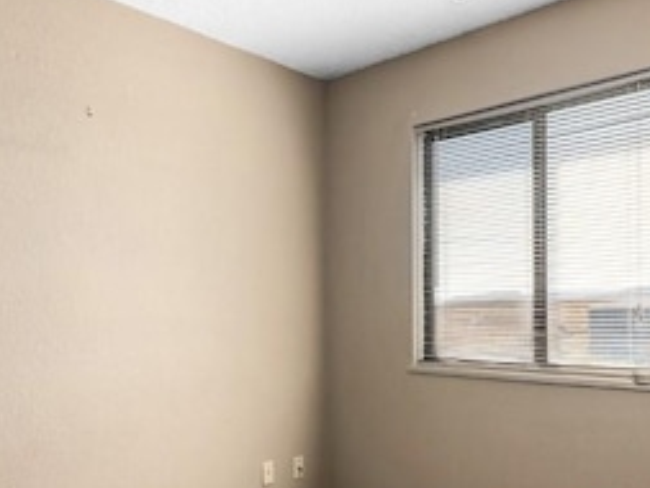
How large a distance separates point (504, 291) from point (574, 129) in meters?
0.74

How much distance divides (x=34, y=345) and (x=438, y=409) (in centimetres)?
181

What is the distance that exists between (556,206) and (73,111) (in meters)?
2.03

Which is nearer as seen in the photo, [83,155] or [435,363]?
[83,155]

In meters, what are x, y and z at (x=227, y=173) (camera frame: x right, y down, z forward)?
(-0.47, -0.31, 3.26)

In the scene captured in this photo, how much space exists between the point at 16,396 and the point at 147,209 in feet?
3.12

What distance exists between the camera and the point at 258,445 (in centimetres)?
324

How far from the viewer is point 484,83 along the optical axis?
310 centimetres

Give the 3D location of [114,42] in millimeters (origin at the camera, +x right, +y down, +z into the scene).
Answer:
(-870, -805, 2854)

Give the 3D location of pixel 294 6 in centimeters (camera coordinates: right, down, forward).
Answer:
(-13, -97, 294)

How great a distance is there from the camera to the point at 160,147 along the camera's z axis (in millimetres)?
2989

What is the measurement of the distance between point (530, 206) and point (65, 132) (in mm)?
1970

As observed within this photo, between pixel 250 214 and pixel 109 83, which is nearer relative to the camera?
pixel 109 83

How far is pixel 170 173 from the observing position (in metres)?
3.02

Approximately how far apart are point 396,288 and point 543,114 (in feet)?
3.45

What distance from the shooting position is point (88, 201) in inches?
107

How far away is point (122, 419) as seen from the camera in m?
2.71

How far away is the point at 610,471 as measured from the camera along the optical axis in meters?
2.51

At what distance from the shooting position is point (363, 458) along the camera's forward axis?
341cm

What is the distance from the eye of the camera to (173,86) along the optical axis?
3.07 metres
